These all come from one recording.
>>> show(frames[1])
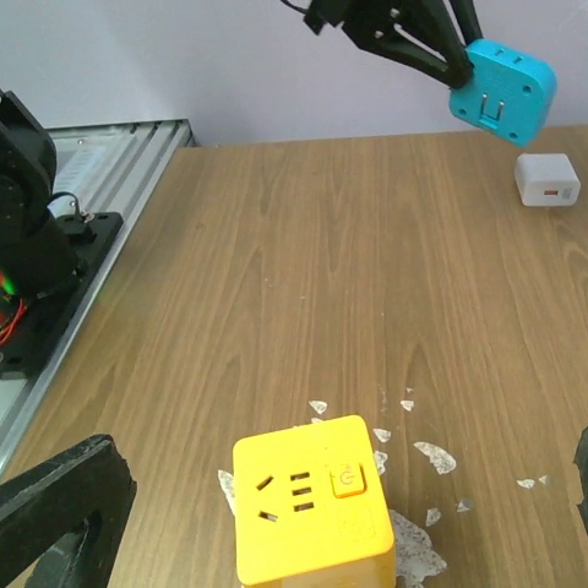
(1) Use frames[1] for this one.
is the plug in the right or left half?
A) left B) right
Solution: B)
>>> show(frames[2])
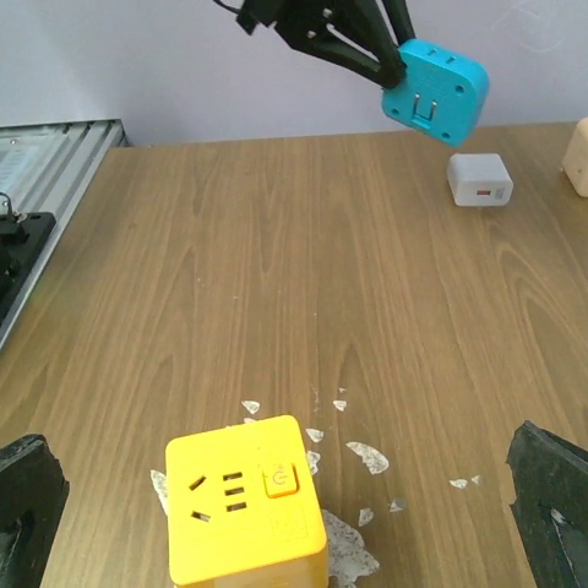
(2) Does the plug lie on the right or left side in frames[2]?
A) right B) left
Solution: A)
